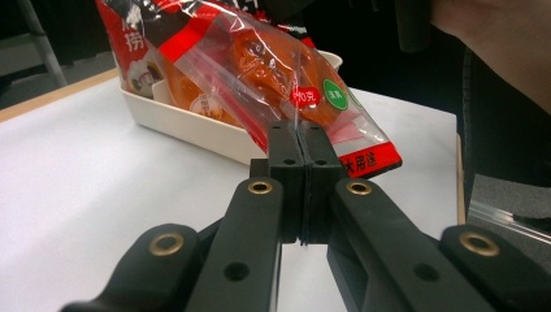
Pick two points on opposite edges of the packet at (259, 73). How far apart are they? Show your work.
True size: about 5.0 cm
Endpoints: (226, 110), (293, 38)
Apparent size = sqrt((293 - 226)^2 + (110 - 38)^2) = 98 px
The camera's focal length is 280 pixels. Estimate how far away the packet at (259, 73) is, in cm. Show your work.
Depth = focal length * true size / apparent size = 280 * 5.0 / 98 = 14.3 cm
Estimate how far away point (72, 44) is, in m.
1.998
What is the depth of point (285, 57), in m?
0.139
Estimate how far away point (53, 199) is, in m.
0.254
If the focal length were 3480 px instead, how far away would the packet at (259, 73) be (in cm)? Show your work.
Depth = focal length * true size / apparent size = 3480 * 5.0 / 98 = 177.6 cm
